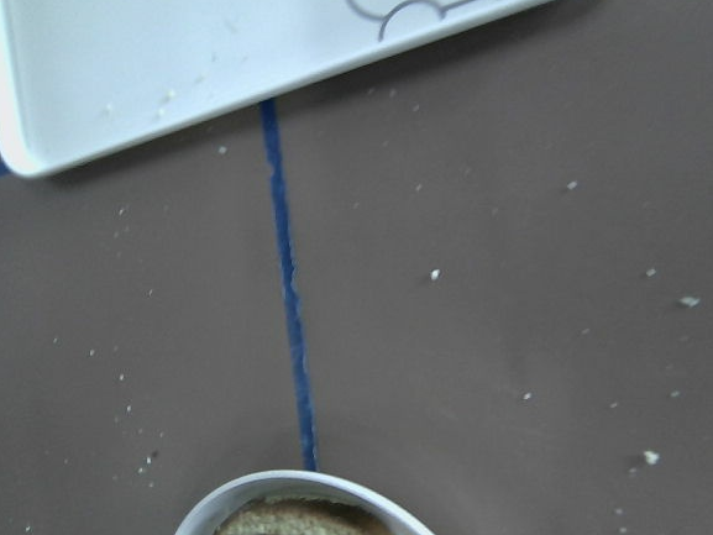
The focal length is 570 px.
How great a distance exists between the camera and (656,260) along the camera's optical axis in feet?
0.740

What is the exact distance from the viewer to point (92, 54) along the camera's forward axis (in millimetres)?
356

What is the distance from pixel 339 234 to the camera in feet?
0.947

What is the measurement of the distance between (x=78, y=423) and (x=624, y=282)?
0.343 m

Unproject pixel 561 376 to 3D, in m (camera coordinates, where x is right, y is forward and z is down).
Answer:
(0.089, 0.244, 0.047)

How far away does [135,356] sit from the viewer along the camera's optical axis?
1.160 feet

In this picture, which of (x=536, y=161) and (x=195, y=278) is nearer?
(x=536, y=161)

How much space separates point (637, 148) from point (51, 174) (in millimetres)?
346

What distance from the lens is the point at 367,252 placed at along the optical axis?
0.925ft

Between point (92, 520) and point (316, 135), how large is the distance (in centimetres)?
29.4

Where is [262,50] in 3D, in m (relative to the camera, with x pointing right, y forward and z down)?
(-0.049, 0.302, -0.114)

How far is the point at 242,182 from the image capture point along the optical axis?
313mm

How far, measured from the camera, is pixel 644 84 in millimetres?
224

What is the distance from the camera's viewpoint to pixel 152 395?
349 millimetres

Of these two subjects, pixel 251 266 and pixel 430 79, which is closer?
pixel 430 79

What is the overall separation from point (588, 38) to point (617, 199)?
6.7 cm

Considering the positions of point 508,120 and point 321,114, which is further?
point 321,114

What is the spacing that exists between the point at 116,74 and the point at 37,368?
20.5 centimetres

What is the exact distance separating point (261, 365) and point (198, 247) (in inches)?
3.01

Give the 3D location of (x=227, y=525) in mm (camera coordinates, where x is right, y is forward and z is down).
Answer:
(-64, 285, 129)

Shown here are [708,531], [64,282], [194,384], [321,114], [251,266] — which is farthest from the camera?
[64,282]

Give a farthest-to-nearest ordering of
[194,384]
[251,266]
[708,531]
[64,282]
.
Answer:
[64,282], [194,384], [251,266], [708,531]

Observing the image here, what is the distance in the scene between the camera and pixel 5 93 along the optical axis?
38.5 centimetres
